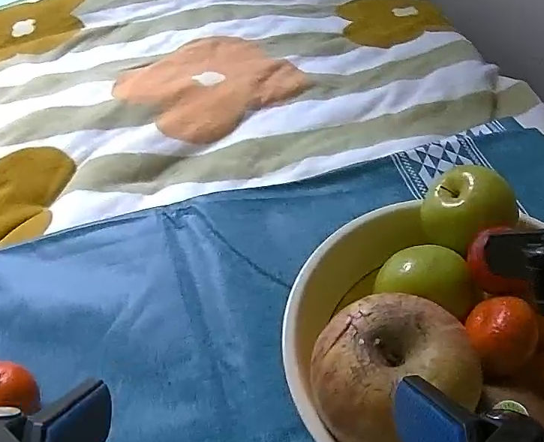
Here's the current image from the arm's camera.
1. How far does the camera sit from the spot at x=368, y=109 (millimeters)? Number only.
782
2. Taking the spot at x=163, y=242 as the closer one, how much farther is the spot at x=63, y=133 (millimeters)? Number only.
397
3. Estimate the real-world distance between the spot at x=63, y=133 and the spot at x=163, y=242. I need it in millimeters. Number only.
476
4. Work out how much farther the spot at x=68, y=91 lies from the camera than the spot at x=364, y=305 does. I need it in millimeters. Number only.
596
